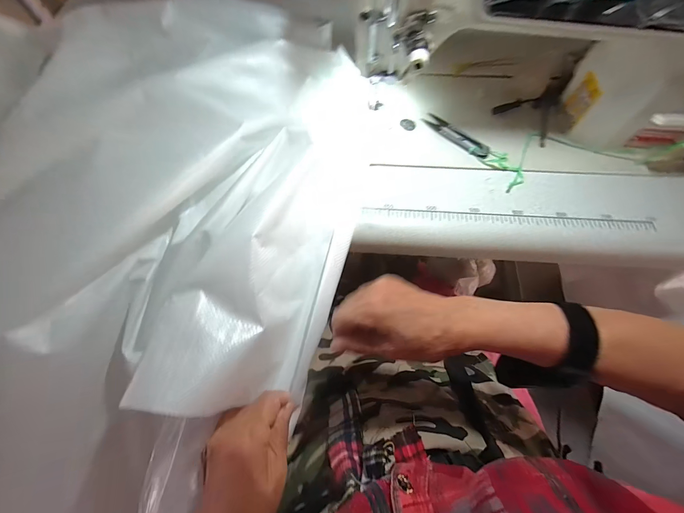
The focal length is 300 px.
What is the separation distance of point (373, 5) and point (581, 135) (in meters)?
0.291

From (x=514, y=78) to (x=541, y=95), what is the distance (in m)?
0.043

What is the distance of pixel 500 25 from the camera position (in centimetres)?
26.2

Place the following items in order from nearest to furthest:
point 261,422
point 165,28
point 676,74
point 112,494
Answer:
point 261,422 → point 676,74 → point 112,494 → point 165,28

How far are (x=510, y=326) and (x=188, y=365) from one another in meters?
0.261

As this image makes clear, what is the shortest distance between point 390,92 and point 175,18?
0.957 ft

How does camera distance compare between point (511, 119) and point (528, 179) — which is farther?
point (511, 119)

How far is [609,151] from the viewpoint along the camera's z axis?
363 mm

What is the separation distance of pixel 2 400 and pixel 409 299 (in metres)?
0.331

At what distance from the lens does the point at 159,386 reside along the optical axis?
8.63 inches

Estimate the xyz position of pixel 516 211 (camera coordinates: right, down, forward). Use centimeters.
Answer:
(20.2, -5.2, 34.6)

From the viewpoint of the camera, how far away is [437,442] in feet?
0.949

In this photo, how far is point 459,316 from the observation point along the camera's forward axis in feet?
0.851

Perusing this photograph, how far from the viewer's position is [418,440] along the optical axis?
285 mm

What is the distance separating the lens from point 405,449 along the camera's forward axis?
280 mm

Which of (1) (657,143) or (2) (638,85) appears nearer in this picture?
(2) (638,85)

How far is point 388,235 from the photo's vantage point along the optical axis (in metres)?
0.349

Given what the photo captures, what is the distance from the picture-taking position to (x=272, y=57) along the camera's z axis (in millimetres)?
338

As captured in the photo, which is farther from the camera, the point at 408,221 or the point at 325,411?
the point at 325,411

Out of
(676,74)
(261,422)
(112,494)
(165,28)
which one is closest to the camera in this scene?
(261,422)

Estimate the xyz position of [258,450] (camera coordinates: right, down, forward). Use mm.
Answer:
(-66, 153, 236)

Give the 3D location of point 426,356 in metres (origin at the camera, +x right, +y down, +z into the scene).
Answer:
(0.072, 0.085, 0.255)

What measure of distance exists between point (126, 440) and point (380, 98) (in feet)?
1.714
